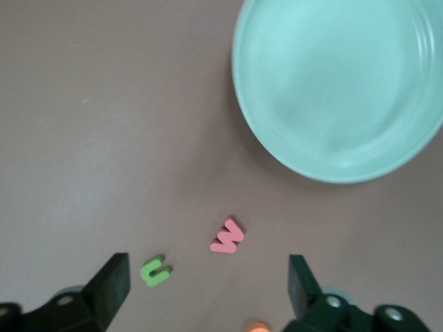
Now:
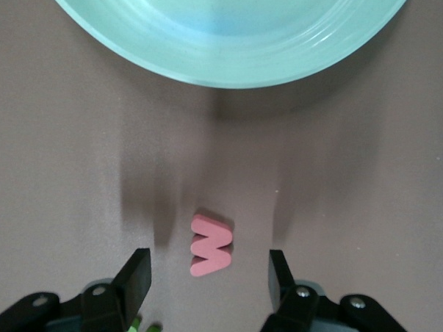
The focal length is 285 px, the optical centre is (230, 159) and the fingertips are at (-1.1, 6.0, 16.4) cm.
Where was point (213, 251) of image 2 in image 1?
[228, 241]
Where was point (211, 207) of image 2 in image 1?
[240, 217]
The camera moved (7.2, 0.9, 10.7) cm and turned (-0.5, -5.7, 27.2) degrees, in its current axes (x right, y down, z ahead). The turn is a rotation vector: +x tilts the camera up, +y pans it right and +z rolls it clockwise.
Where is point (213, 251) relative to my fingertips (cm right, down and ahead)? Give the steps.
In image 1: (228, 241)
Lens distortion: small
Corrected for the turn = (228, 241) rotated by (0.5, 5.7, -27.2) degrees = (293, 224)
Parallax in x = 293 - 213 = 80 px
Pixels from centre = 293 - 230 = 63 px
Depth = (focal length × move right - pixels from centre × move ahead) / parallax = (285 × 7.2 - 63 × 10.7) / 80 = (2052 - 674.1) / 80 = 1377.9 / 80 = 17.2 cm
Right of the camera = (x - centre x) × depth / focal length = (213 - 230) × 17.2 / 285 = -1.0 cm
Down from the camera = (y - centre y) × depth / focal length = (251 - 159) × 17.2 / 285 = 5.6 cm
From the fingertips = (right, down, depth) - fingertips = (-1.0, 5.6, 17.2) - (-1.1, 6.0, 16.4) = (0.1, -0.4, 0.8) cm
Between the fingers? maybe
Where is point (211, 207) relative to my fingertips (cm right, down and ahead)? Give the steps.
In image 1: (240, 217)
Lens distortion: small
Corrected for the turn = (240, 217) rotated by (0.5, 5.7, -27.2) degrees = (293, 197)
Parallax in x = 293 - 211 = 82 px
Pixels from centre = 293 - 230 = 63 px
Depth = (focal length × move right - pixels from centre × move ahead) / parallax = (285 × 7.2 - 63 × 10.7) / 82 = (2052 - 674.1) / 82 = 1377.9 / 82 = 16.8 cm
Right of the camera = (x - centre x) × depth / focal length = (211 - 230) × 16.8 / 285 = -1.1 cm
Down from the camera = (y - centre y) × depth / focal length = (207 - 159) × 16.8 / 285 = 2.8 cm
From the fingertips = (right, down, depth) - fingertips = (-1.1, 2.8, 16.8) - (-1.1, 6.0, 16.4) = (0.0, -3.2, 0.4) cm
Between the fingers? no
